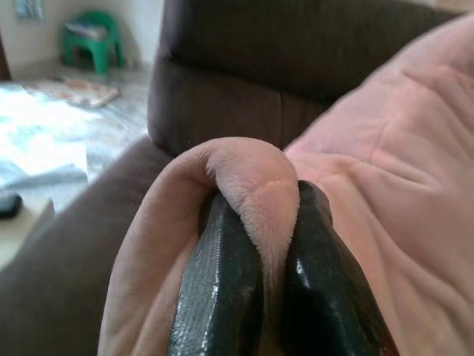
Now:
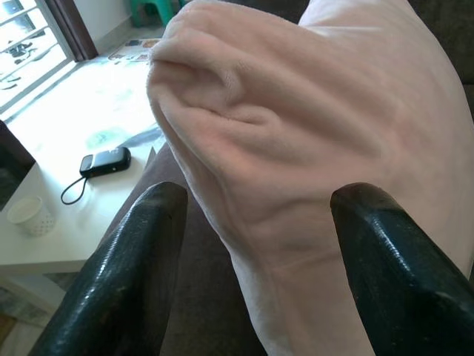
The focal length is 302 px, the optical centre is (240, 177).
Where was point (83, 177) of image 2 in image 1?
out of view
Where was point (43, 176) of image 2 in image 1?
out of view
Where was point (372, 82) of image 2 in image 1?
hidden
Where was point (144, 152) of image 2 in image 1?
[38, 200]
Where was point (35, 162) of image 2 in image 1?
out of view
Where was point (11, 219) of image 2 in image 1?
out of view
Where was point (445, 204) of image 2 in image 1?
hidden
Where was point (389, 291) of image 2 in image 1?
on the gripper
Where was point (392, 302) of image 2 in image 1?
on the gripper
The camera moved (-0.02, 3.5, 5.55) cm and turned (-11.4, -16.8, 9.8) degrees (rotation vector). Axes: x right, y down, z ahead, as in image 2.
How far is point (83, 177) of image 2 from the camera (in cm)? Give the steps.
In image 1: out of view, so can't triangulate
Depth ≈ 77.3 cm
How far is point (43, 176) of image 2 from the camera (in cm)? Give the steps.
In image 1: out of view, so can't triangulate
Depth ≈ 80.8 cm
